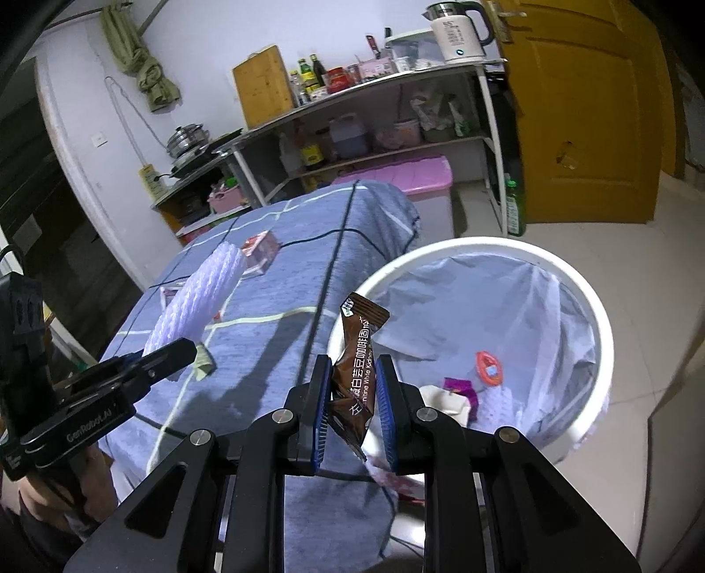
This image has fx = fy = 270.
> If you stretched a string from pixel (384, 133) straight to pixel (241, 208), how long would it be?
73.3 cm
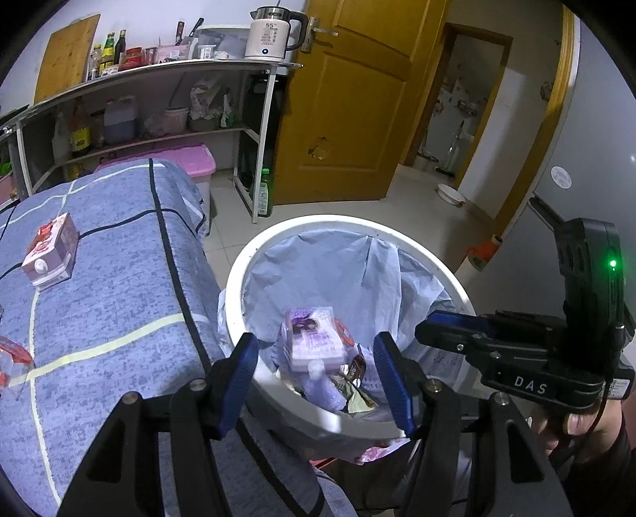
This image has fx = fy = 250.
> If you stretched a string from pixel (510, 215) straight to pixel (214, 124), how long would it be?
140.9 cm
